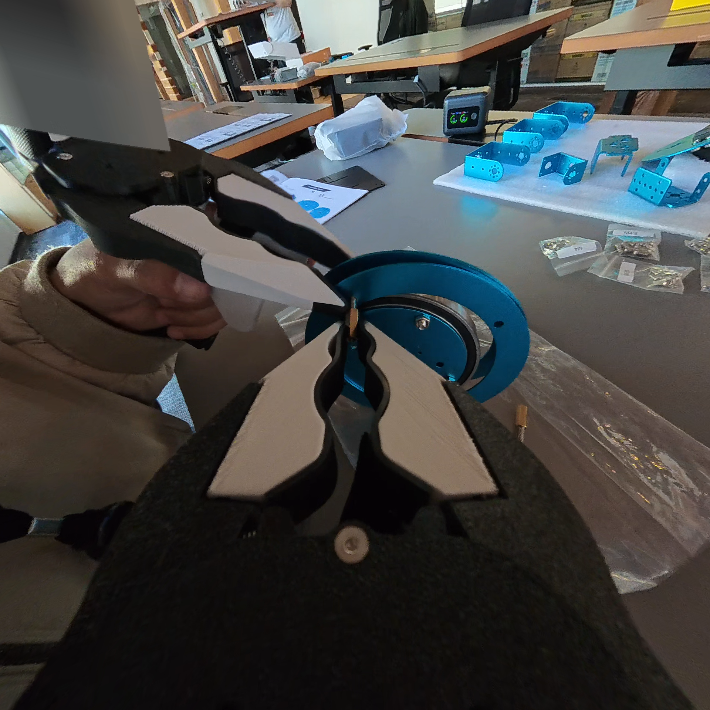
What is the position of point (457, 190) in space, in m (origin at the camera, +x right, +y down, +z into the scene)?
(0.146, -0.233, 0.422)

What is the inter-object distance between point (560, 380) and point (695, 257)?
183 millimetres

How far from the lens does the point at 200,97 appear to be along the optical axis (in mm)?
4906

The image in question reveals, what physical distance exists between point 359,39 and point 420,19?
2118 millimetres

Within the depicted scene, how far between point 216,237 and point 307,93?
10.132ft

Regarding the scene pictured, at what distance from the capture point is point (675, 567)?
13.6 cm

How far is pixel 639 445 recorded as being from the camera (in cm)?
17.0

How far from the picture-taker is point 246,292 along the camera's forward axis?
13.6 centimetres

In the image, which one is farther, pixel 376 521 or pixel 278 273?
pixel 376 521

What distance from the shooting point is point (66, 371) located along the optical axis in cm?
22.6

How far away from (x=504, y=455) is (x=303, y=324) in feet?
0.826

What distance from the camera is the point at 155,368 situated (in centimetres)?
26.3

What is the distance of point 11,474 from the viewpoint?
155 millimetres

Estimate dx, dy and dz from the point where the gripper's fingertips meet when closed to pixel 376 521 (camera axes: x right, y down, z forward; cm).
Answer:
(1.3, 11.1, 1.9)

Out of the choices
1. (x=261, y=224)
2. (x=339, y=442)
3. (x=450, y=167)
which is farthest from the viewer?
(x=450, y=167)

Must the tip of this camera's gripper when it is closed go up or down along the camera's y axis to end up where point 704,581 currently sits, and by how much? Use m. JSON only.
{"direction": "down", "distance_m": 0.115}

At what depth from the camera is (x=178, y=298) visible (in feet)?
0.564

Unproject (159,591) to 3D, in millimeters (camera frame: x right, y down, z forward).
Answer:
(-30, 36, 46)

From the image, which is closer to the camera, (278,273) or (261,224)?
(278,273)

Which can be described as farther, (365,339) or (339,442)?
(339,442)

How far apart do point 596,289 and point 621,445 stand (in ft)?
0.470

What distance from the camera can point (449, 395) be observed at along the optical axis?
0.089 meters

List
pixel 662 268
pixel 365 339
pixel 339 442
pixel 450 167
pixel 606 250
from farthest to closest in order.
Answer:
pixel 450 167
pixel 606 250
pixel 662 268
pixel 339 442
pixel 365 339

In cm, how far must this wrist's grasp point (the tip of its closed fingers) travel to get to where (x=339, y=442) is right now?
9.6

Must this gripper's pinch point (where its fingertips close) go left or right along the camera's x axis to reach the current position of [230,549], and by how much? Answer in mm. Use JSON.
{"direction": "left", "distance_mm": 21}

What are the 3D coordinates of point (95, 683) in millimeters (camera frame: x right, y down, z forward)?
(-33, 42, 38)

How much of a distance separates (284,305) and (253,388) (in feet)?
0.814
